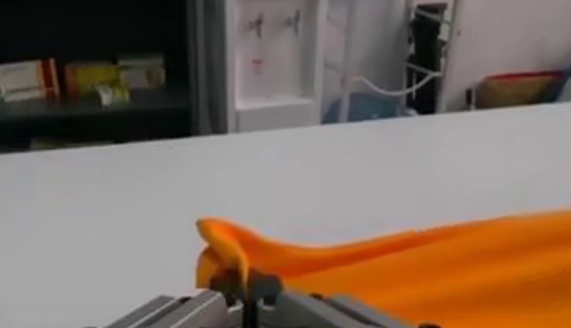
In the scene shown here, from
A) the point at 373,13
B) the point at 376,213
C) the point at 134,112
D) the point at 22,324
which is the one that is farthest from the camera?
the point at 373,13

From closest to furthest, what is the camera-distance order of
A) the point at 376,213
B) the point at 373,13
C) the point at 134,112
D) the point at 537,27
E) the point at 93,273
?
the point at 93,273, the point at 376,213, the point at 134,112, the point at 373,13, the point at 537,27

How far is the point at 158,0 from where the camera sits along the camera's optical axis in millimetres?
1599

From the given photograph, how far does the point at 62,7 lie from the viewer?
1.517m

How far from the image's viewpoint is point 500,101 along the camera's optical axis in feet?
6.918

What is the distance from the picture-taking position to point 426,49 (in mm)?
1863

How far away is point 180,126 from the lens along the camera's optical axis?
178.7 cm

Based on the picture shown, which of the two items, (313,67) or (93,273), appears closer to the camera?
(93,273)

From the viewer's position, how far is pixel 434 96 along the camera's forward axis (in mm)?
1803

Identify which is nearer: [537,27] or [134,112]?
[134,112]

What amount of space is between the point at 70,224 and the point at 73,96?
1.291 meters

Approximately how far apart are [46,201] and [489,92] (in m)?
2.000

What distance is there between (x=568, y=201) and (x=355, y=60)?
1552mm

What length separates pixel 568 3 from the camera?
6.999 feet

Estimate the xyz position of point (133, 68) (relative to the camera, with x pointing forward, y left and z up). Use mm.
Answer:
(1590, 480, 300)

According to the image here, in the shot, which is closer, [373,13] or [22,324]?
[22,324]

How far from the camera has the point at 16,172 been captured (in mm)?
435

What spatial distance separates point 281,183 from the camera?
43.8 cm

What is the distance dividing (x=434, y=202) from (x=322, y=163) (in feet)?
0.335

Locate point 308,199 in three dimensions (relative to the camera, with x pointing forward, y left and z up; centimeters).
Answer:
(41.9, -1.7, -2.8)

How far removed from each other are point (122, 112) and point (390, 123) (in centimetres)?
107.8

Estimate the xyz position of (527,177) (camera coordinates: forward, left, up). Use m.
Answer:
(0.466, -0.200, -0.011)

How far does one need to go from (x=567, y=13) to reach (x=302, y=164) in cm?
206.6
